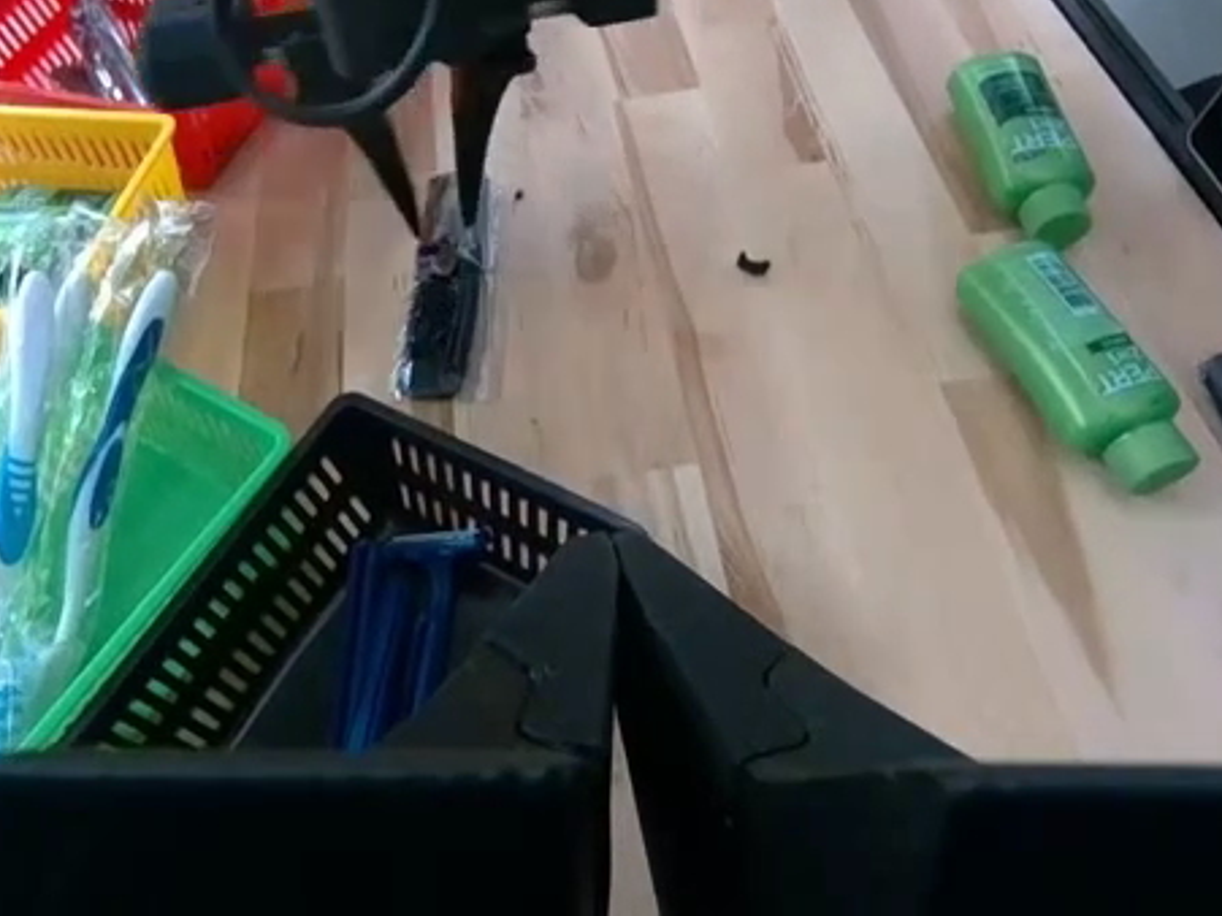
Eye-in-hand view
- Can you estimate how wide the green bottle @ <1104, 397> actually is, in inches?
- 1.5 in
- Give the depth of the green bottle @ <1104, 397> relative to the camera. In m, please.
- 0.293 m
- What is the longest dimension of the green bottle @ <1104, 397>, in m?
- 0.102 m
